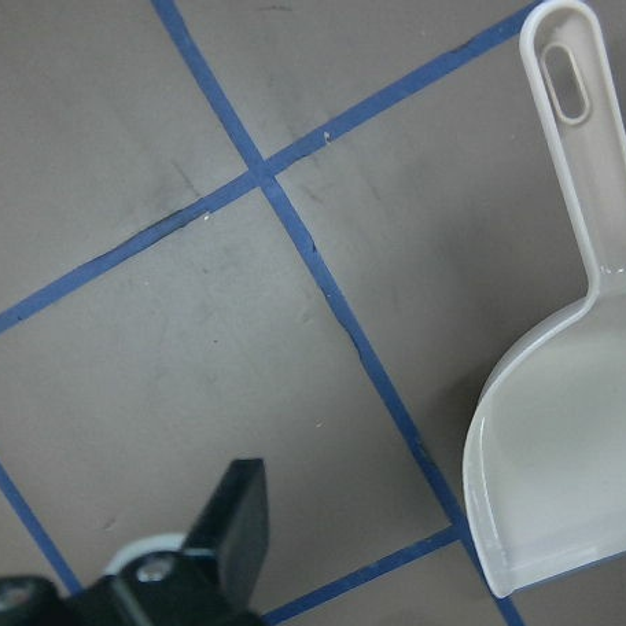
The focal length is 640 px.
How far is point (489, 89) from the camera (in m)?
0.342
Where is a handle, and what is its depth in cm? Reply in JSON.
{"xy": [562, 40], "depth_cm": 33.8}
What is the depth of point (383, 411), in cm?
36.6
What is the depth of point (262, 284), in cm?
36.0
